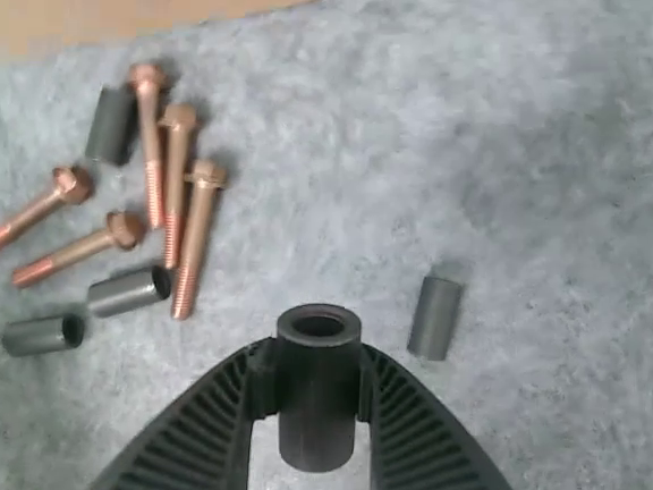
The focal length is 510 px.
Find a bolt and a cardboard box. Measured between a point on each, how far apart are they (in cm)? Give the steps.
Bolt: at (125, 229), depth ≈ 23.9 cm
Cardboard box: at (9, 27), depth ≈ 22.1 cm
Offset across the image ≈ 9.7 cm
Depth offset = 23.9 - 22.1 = 1.8 cm
Straight-line distance = √(offset across the image² + depth offset²) = √(9.7² + 1.8²) = 9.9 cm
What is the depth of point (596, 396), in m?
0.222
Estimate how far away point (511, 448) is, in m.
0.227
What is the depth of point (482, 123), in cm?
22.8
